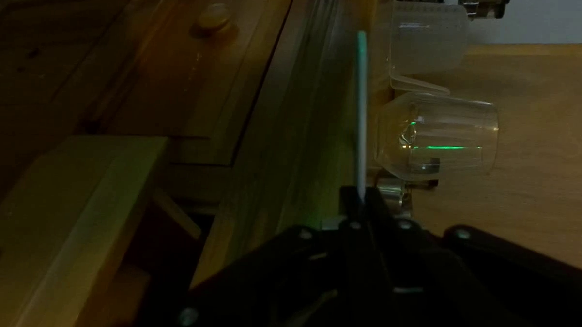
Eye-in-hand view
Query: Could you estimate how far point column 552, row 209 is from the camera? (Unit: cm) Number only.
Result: 56.4
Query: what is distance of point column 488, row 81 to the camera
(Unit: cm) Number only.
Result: 74.1
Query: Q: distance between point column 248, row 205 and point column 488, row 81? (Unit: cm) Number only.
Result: 68.4
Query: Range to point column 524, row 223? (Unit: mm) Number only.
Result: 559
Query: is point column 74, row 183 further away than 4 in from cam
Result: Yep.
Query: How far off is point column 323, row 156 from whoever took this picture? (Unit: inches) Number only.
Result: 8.8
